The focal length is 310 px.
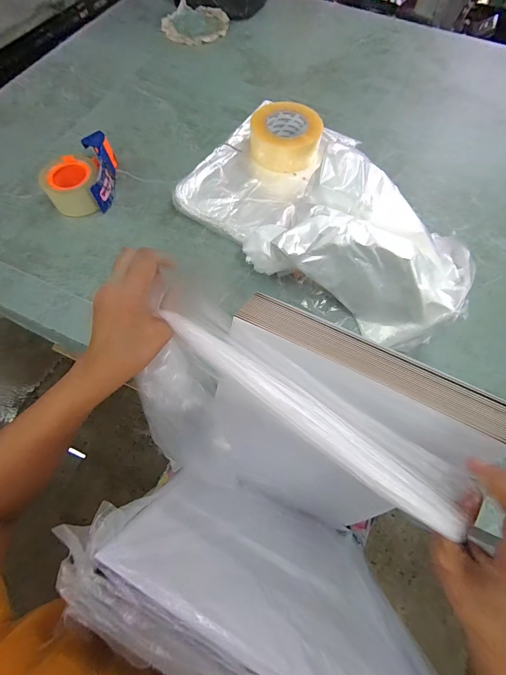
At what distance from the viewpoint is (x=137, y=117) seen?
27.65 inches

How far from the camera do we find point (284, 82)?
2.499 ft

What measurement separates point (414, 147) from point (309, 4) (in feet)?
2.176

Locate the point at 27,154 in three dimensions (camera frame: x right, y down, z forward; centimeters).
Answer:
(-48.1, -39.0, 65.6)

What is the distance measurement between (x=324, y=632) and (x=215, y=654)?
10.7 cm

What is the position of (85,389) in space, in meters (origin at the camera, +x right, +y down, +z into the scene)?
(-0.145, 0.045, 0.265)

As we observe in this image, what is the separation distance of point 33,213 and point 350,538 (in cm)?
79.0

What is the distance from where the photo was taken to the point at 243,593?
0.230 m

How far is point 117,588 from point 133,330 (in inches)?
6.72

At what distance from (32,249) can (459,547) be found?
702 mm

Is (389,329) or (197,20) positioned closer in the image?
(389,329)

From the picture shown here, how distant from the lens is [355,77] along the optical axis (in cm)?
78.4

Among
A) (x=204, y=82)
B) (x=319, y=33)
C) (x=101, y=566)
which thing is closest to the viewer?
(x=101, y=566)

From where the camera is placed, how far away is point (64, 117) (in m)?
0.698

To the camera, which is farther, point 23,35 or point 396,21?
point 23,35

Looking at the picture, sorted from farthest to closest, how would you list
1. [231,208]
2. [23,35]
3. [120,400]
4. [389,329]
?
[23,35], [231,208], [389,329], [120,400]

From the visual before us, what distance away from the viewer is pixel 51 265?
0.539m

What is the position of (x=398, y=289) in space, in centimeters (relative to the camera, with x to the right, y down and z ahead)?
(20.5, -6.7, 43.3)

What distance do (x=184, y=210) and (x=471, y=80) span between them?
87.8cm

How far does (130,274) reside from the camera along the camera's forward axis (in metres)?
0.250

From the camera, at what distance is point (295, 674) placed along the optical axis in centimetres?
18.2

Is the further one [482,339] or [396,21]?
[396,21]

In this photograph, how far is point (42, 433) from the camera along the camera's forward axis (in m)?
0.270
